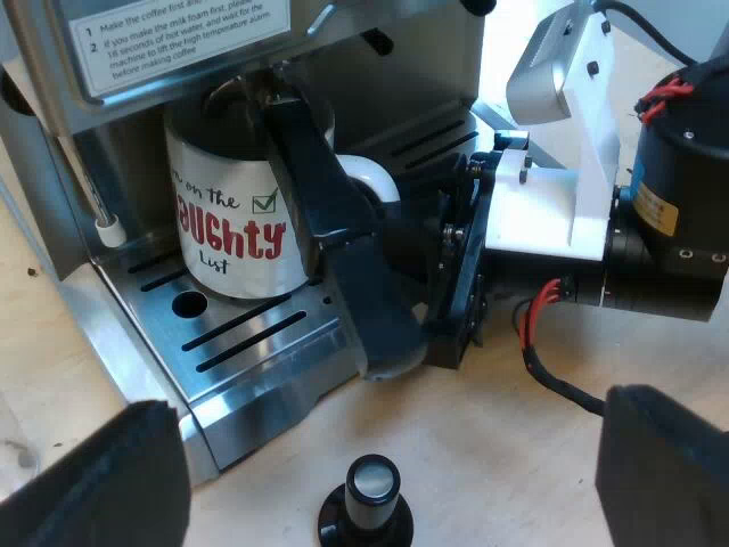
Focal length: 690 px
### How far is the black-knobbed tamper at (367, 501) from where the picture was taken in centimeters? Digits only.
30.5

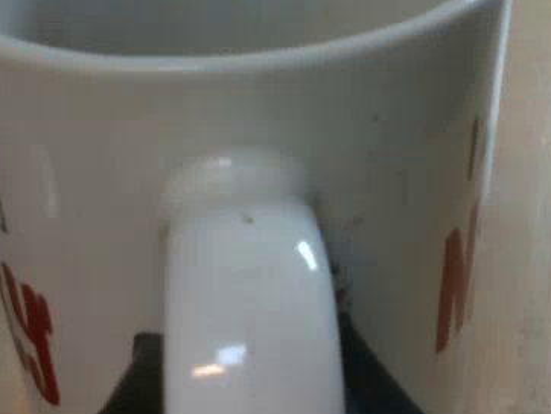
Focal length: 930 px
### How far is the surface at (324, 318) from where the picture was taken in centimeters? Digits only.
9.3

